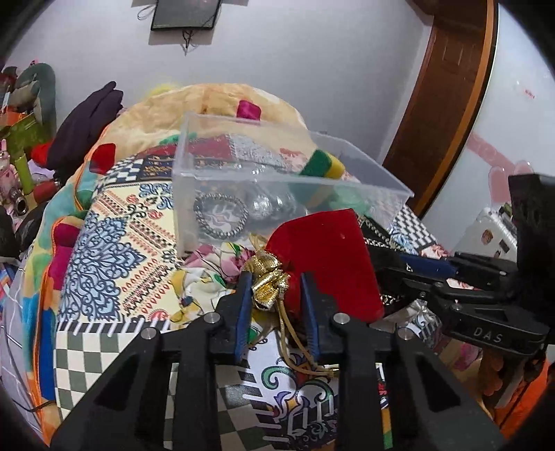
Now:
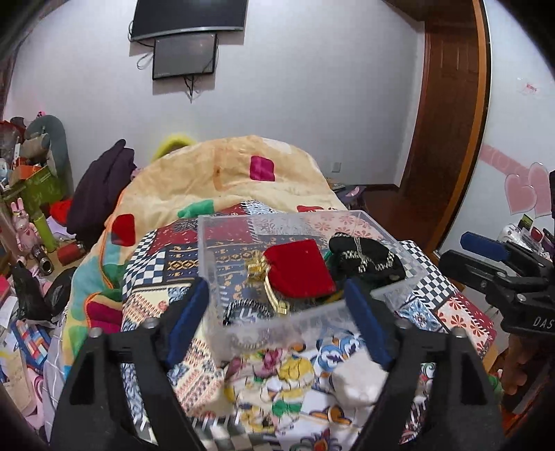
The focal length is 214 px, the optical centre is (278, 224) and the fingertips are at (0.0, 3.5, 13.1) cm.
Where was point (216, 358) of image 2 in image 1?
[180, 248]
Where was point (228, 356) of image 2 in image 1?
[193, 244]
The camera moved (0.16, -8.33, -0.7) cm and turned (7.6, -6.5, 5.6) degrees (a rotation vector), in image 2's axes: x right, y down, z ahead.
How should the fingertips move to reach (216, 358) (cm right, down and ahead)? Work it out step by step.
In image 1: (180, 248)
Lens distortion: too large to triangulate
Depth: about 16.1 cm
Right of the camera: about -5.6 cm
Down from the camera: about 12.3 cm
From the fingertips = (right, down, depth) - fingertips = (-5.6, 12.3, 16.1) - (0.0, 3.5, 13.1) = (-5.6, 8.8, 3.0) cm
Between the fingers? no
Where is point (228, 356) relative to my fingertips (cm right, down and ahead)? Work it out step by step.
In image 1: (193, 244)
Lens distortion: too large to triangulate
Depth: about 16.4 cm
Right of the camera: about -4.6 cm
Down from the camera: about 12.0 cm
From the fingertips = (right, down, depth) - fingertips = (-4.6, 12.0, 16.4) - (0.0, 3.5, 13.1) = (-4.6, 8.5, 3.3) cm
Between the fingers? no
